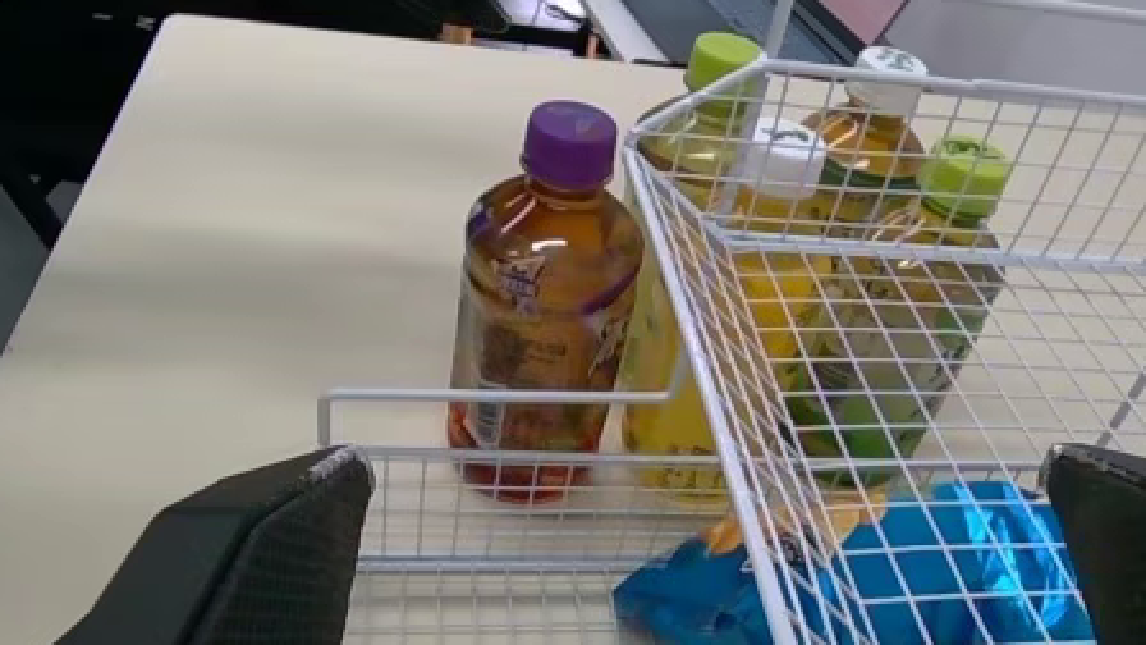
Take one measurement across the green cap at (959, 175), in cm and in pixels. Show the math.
True span: about 2.8 cm
Endpoints: (926, 159), (999, 196)
Span in pixels = sqrt((999 - 926)^2 + (196 - 159)^2) = 82 px
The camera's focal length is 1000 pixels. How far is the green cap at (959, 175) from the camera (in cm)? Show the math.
Distance from the camera = focal length * true span / span in pixels = 1000 * 2.8 / 82 = 34.1 cm
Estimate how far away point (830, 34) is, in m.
1.13
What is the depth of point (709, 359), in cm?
19.6
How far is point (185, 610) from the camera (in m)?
0.06
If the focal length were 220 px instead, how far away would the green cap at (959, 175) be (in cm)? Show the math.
Distance from the camera = focal length * true span / span in pixels = 220 * 2.8 / 82 = 7.5 cm
